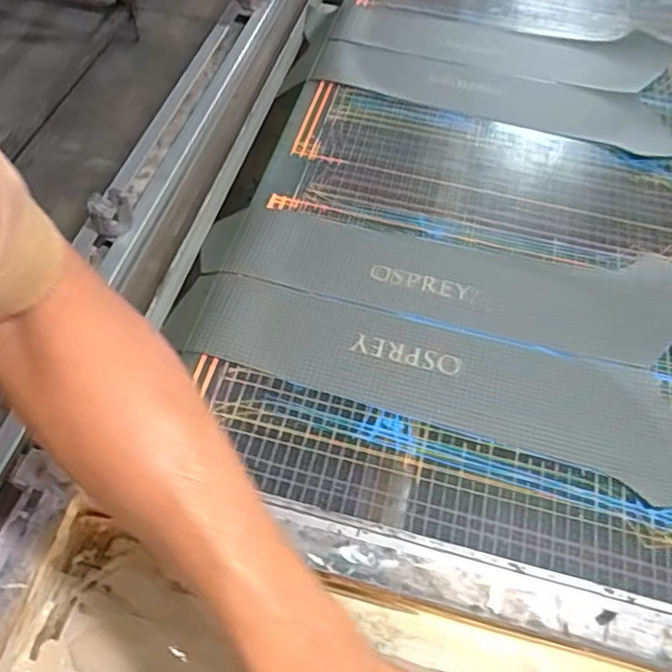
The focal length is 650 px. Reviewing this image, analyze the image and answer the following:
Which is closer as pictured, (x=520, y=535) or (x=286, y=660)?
(x=286, y=660)

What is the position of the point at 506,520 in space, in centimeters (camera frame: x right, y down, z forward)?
(12.2, 13.2, 47.4)

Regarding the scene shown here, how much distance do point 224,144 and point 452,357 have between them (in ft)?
1.08

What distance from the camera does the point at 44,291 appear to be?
0.28m

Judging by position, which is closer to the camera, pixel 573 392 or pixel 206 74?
pixel 573 392

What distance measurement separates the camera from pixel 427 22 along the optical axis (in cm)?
86.6

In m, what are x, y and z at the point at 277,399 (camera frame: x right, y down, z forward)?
(-0.047, 0.050, 0.518)

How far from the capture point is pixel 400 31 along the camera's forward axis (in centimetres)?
82.0

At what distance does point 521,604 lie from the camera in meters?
0.42

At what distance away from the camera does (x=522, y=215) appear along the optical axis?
2.144 feet

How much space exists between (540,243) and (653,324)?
0.418 ft

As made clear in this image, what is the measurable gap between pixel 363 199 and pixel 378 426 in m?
0.25

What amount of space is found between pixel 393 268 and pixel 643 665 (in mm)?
354

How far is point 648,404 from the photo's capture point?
0.53 meters

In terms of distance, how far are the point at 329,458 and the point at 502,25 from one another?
26.11 inches

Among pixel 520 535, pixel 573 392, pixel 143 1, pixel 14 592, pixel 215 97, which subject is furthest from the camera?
pixel 143 1

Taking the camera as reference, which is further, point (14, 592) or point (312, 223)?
point (312, 223)

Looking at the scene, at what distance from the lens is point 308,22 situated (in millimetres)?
861

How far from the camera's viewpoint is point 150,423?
0.29 meters

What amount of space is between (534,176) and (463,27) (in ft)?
0.98

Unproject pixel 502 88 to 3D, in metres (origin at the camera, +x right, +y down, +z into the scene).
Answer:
(0.197, -0.293, 0.763)

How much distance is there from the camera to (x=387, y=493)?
1.581ft

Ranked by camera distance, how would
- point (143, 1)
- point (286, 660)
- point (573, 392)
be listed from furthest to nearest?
point (143, 1) → point (573, 392) → point (286, 660)
